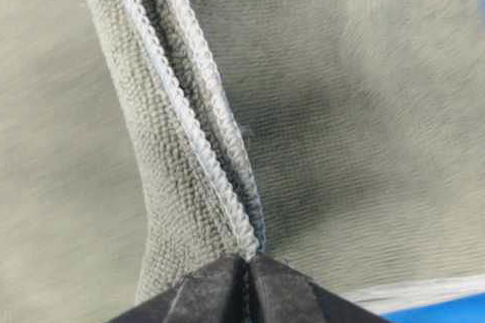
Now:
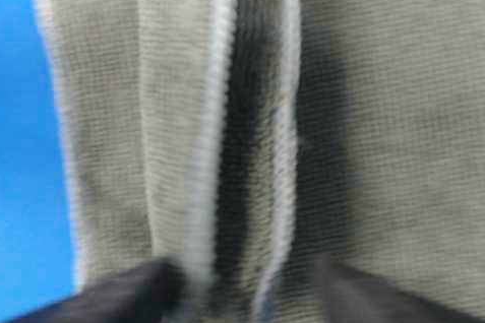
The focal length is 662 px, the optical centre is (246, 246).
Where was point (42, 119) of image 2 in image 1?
out of view
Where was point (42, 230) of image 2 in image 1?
out of view
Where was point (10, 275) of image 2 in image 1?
out of view
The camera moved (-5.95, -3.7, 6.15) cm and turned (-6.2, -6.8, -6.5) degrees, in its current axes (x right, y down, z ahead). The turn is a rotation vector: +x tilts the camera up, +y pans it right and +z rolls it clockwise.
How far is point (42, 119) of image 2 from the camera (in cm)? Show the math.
In image 1: out of view, so can't triangulate
Depth by eye ≈ 20.2 cm
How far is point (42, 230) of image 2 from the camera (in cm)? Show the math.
In image 1: out of view, so can't triangulate
Depth by eye ≈ 20.7 cm
